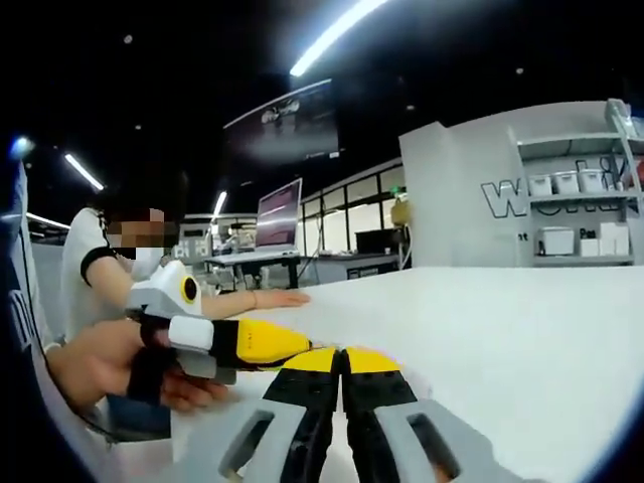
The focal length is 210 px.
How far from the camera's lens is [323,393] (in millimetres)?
66

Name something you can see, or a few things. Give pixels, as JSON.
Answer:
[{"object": "table", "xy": [523, 332]}]

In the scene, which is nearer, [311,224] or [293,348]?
[293,348]

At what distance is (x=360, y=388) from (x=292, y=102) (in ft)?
2.921

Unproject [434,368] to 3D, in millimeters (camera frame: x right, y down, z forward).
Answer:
(108, 129, 185)

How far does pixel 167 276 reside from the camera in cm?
13.4

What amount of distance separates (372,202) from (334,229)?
1.237 m

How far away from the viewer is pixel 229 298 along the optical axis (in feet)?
1.380

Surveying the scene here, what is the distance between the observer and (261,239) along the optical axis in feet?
2.848

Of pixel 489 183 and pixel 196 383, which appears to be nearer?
pixel 196 383

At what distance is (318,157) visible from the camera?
65.6cm

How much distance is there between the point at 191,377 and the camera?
0.412 feet

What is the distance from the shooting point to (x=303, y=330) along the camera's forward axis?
0.337 metres

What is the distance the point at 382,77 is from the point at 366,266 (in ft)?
9.181

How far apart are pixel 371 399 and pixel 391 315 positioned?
34.7cm

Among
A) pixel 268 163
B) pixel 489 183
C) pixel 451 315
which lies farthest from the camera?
pixel 489 183

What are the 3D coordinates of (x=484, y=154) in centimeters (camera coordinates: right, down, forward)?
(263.0, -166.0, 276.7)

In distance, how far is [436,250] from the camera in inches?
139.61
